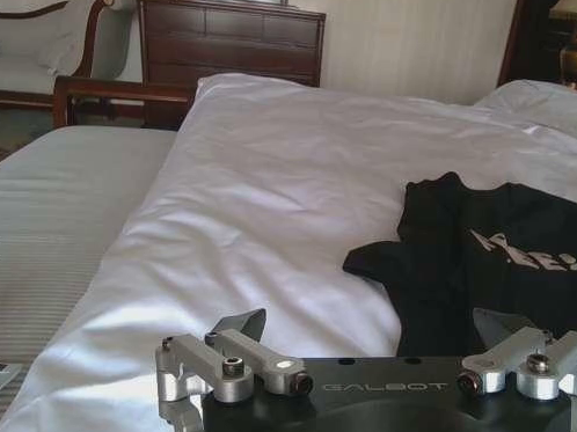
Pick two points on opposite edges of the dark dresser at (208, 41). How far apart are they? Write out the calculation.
Physical size: about 113.4 cm
Edges: (142, 36), (321, 50)
Size in pixels = sqrt((321 - 142)^2 + (50 - 36)^2) = 180 px
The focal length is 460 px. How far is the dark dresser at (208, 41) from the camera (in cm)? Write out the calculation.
Depth = focal length * physical size / size in pixels = 460 * 113.4 / 180 = 289.8 cm
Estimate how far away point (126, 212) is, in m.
0.958
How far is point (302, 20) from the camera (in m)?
2.976
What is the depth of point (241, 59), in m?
3.001
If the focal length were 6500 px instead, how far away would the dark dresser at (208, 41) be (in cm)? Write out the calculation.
Depth = focal length * physical size / size in pixels = 6500 * 113.4 / 180 = 4095.0 cm
